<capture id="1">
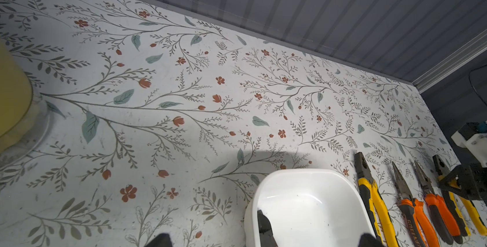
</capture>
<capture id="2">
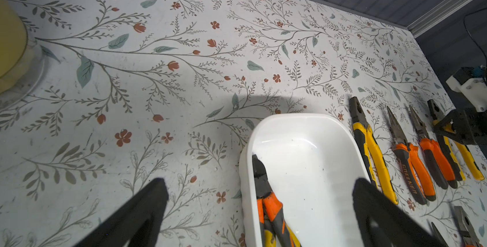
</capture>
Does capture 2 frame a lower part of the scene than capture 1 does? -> yes
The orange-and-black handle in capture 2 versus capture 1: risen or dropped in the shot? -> risen
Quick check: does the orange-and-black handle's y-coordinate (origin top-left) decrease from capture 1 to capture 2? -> yes
